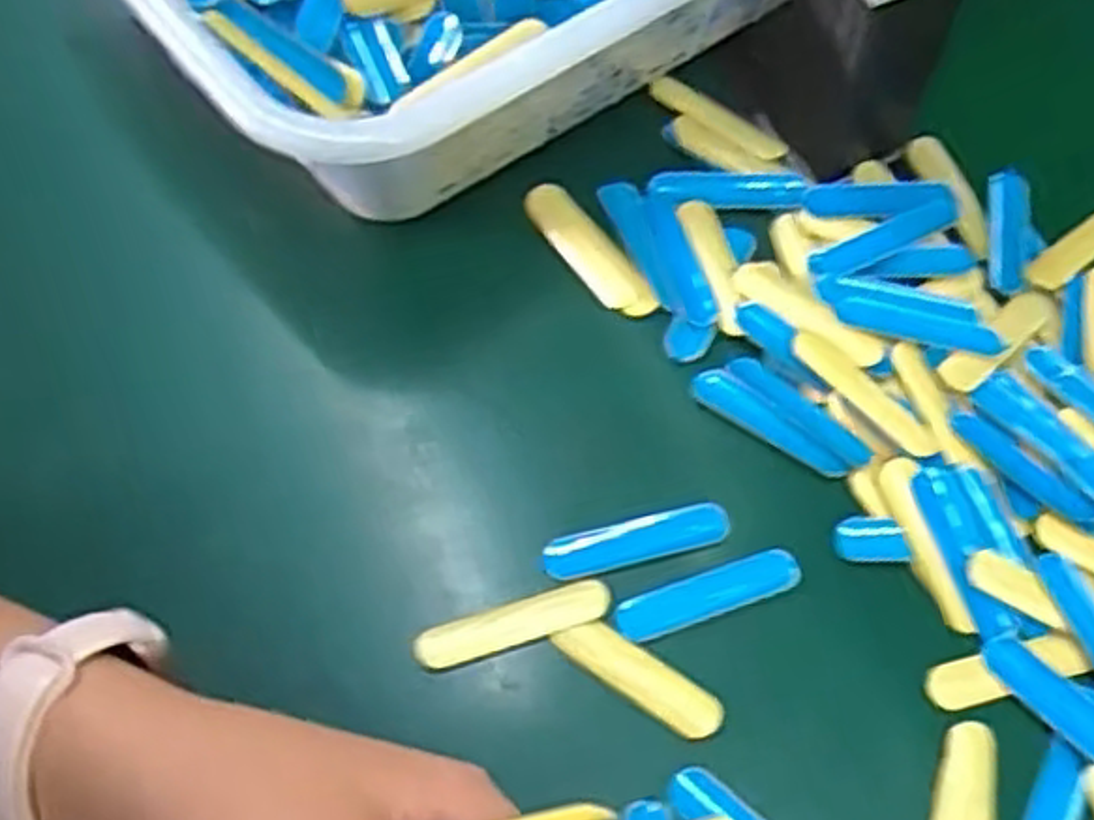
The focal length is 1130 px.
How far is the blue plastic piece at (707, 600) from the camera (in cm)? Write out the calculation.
Edges: (616, 628), (798, 563)
Real span ~ 6.4 cm
Apparent span = sqrt((798 - 616)**2 + (628 - 563)**2) = 193 px
Distance from the camera = focal length * real span / apparent span = 1130 * 6.4 / 193 = 37.5 cm
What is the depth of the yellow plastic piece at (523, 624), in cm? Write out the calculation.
Edges: (413, 657), (611, 594)
Real span ~ 6.8 cm
Apparent span = sqrt((611 - 413)**2 + (657 - 594)**2) = 208 px
Distance from the camera = focal length * real span / apparent span = 1130 * 6.8 / 208 = 36.9 cm
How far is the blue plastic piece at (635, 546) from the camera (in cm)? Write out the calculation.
Edges: (543, 565), (728, 517)
Real span ~ 6.5 cm
Apparent span = sqrt((728 - 543)**2 + (565 - 517)**2) = 191 px
Distance from the camera = focal length * real span / apparent span = 1130 * 6.5 / 191 = 38.5 cm
